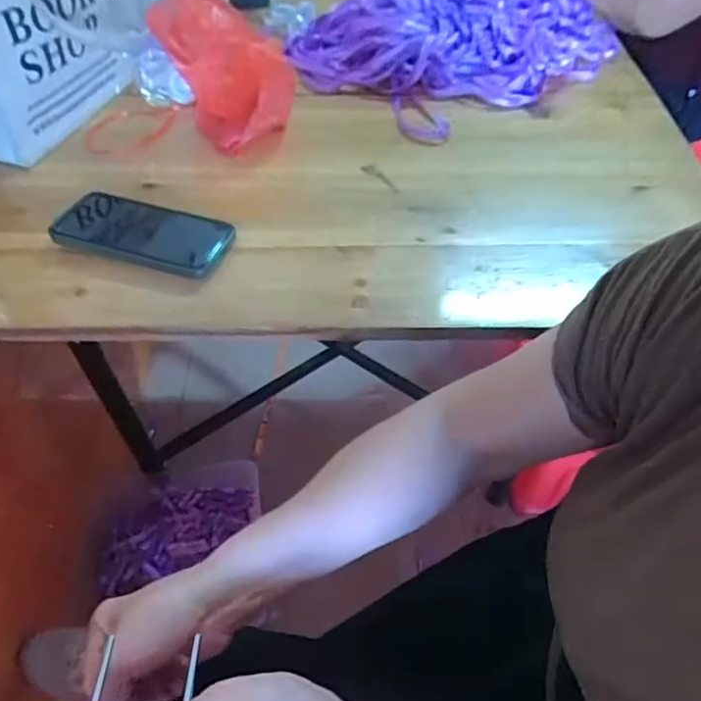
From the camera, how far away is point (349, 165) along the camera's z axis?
26.37 inches

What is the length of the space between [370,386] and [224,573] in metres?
1.002

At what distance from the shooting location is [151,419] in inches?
53.79

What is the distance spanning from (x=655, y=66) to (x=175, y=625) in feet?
3.705

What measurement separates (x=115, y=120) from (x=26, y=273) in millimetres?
279

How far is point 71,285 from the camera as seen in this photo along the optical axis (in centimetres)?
54.1

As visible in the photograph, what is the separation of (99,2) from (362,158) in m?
0.354

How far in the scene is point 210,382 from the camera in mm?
1361

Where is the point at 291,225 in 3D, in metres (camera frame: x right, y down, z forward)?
(-0.059, -0.126, 0.595)

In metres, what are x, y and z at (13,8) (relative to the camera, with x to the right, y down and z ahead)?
(-0.334, -0.339, 0.592)

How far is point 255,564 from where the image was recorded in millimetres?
391

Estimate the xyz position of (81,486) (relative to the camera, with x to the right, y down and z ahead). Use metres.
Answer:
(-0.503, 0.256, 1.091)

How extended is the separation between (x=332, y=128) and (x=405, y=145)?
0.095m

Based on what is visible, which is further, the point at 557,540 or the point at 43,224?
the point at 43,224

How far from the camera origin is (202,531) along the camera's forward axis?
1025 mm

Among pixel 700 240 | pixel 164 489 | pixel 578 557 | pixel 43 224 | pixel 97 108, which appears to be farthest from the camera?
pixel 164 489

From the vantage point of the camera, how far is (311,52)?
32.33 inches

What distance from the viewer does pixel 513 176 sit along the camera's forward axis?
2.132 feet

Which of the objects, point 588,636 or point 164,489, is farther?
point 164,489

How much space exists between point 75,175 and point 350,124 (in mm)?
325

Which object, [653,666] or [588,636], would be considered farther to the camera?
[588,636]

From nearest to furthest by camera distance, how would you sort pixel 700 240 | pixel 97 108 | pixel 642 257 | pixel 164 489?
pixel 700 240 < pixel 642 257 < pixel 97 108 < pixel 164 489

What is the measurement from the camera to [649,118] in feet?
2.427
